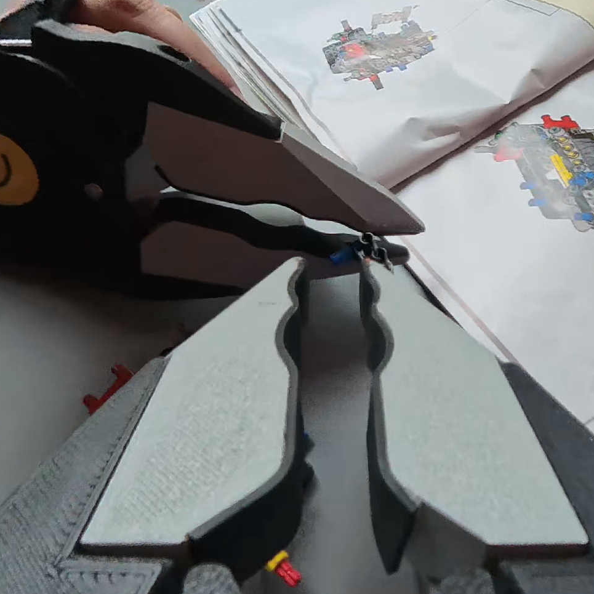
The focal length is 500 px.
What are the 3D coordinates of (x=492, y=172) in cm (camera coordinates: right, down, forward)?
(8.8, -5.5, 21.5)

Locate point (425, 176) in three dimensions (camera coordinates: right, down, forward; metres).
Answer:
(0.061, -0.055, 0.228)

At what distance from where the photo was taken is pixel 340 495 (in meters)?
0.173

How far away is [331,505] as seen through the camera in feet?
0.564

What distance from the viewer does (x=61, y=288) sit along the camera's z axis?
0.944 feet

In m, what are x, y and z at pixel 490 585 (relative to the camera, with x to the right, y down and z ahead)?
(0.024, 0.034, 0.056)

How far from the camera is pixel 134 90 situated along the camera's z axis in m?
0.154

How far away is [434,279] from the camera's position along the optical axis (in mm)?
198

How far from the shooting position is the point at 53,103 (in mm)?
153

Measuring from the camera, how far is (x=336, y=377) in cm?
19.7

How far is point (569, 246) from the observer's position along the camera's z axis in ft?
0.601

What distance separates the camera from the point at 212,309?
0.786 feet
